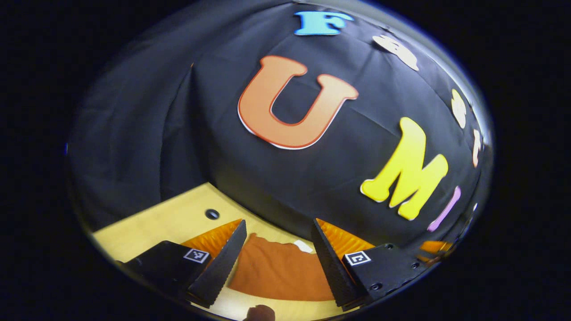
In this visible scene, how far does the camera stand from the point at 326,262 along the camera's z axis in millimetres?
79

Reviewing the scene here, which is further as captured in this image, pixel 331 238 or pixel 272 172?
pixel 272 172

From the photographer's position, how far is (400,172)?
13.77 inches

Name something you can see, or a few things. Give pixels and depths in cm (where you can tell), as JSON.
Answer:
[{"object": "dark round grommet", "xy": [212, 214], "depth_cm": 47.5}, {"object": "light wooden table", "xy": [151, 225]}, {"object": "white tag", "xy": [304, 245]}, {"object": "orange garment", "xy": [276, 272], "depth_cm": 35.9}]

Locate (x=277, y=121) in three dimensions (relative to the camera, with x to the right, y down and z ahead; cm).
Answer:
(-1.9, -13.1, 37.3)

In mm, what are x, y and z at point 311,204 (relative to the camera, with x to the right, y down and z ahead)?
(83, 142, 415)

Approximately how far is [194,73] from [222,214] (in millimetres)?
650

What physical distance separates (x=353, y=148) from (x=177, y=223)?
0.692 metres

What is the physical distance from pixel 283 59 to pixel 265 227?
72.4 centimetres

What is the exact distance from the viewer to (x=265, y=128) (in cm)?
38.0

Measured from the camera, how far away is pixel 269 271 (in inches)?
13.81

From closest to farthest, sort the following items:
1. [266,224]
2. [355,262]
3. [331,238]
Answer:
[355,262] < [331,238] < [266,224]

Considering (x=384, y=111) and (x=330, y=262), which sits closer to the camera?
(x=330, y=262)

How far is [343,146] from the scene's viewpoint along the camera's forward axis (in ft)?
1.204

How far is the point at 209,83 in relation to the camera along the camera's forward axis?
360mm

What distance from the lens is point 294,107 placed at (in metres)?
0.362

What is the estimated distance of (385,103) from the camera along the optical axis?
0.324 meters

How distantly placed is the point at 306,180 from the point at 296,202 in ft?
0.282
